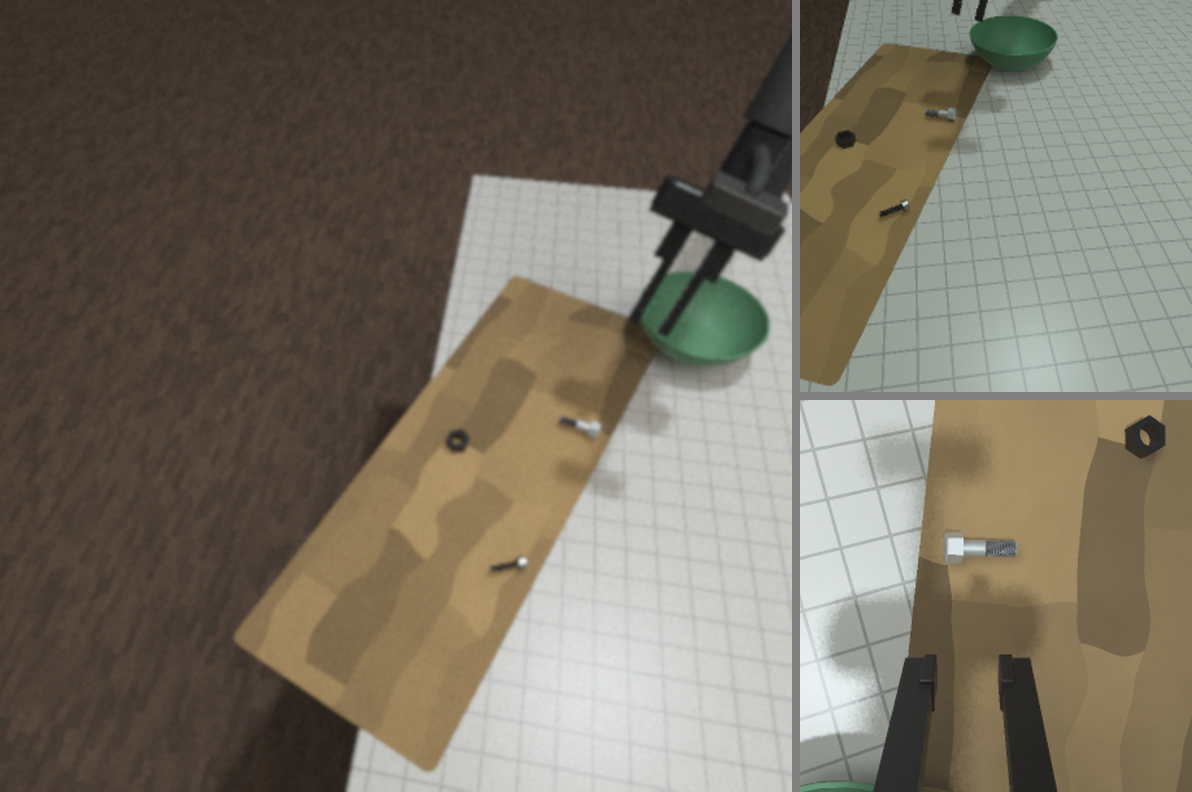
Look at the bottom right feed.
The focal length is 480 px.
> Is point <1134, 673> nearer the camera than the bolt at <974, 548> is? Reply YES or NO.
NO
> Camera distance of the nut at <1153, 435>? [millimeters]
362 millimeters.
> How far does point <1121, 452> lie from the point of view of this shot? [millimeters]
The depth is 362 millimeters.
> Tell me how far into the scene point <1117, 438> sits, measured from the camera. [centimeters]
That's 36.1 centimeters.
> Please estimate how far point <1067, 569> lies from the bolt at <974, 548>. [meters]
The distance is about 0.076 meters.
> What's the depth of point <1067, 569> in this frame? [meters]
Close to 0.353 meters.
